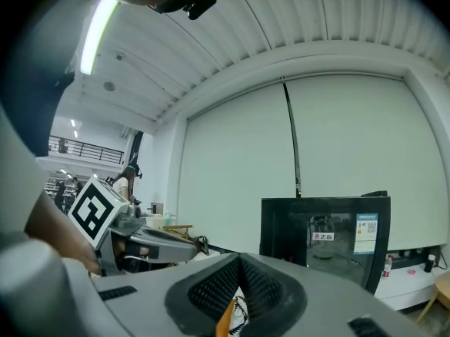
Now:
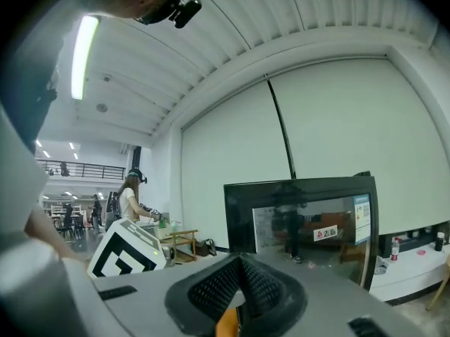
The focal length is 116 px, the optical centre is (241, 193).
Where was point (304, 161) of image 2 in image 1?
[310, 168]
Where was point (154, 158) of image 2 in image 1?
[155, 146]
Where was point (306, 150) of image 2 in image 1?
[314, 159]
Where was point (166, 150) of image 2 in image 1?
[169, 139]
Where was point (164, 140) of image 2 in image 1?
[168, 128]
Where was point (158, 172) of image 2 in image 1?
[157, 161]
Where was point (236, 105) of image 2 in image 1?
[248, 103]
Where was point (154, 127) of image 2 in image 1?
[159, 113]
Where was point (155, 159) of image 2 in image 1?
[155, 147]
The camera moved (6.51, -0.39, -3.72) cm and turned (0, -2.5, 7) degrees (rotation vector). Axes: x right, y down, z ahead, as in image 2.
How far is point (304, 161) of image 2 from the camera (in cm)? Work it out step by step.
Match in image 1: (310, 168)
Lens distortion: too large to triangulate
Estimated depth ≈ 93.2 cm
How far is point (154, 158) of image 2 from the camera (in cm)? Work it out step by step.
Match in image 1: (155, 146)
Lens distortion: too large to triangulate
Estimated depth ≈ 212.6 cm
